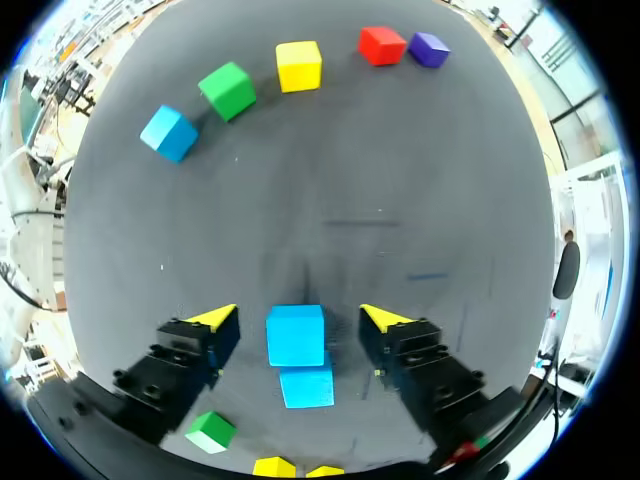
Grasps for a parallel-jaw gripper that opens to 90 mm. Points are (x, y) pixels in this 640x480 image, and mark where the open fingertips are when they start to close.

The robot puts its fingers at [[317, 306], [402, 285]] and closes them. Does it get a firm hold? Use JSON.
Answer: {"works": false, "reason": "finger_hits_object"}

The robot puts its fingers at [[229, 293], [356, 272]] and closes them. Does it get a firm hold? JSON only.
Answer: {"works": false, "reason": "slips"}

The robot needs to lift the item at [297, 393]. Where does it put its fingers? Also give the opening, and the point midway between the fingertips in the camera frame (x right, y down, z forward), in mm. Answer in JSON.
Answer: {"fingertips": [[260, 354], [345, 344]], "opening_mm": 56, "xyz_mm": [-2, 76, 121]}

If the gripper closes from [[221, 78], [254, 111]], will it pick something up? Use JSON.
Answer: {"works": true}

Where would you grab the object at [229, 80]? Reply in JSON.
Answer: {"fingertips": [[202, 117], [258, 79]]}

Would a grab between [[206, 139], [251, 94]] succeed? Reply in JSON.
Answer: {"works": false, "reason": "misses"}

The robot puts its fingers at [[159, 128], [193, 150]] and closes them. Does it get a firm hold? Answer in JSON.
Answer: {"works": true}

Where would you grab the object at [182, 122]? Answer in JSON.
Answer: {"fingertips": [[149, 146], [202, 126]]}

